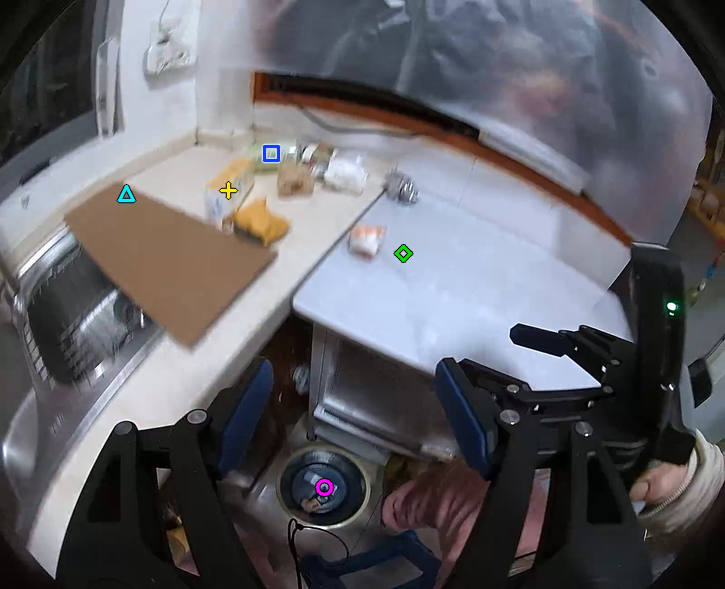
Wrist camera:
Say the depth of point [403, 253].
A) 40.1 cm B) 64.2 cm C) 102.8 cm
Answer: A)
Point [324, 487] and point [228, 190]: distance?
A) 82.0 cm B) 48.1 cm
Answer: A)
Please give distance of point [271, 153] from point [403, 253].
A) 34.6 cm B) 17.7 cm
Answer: A)
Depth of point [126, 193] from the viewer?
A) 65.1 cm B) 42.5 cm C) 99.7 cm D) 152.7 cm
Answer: B)
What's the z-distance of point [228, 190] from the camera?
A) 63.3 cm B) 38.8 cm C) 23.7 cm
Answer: B)
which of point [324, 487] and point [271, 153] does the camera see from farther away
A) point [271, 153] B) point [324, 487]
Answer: B)
